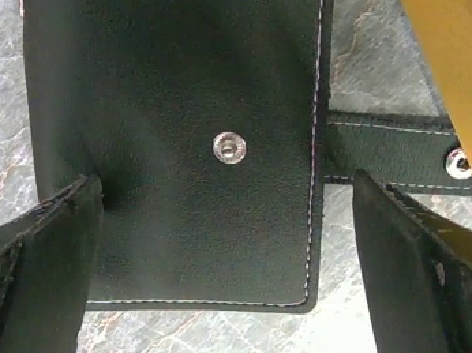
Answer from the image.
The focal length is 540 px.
Q1. The wallet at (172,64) vs. the gold card — which is nearer the gripper?
A1. wallet

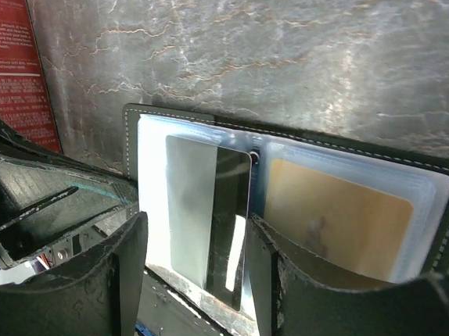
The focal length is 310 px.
Q2. The pale grey-blue credit card at (205,217) vs. the red printed label — which is nearer the gripper?
A2. pale grey-blue credit card

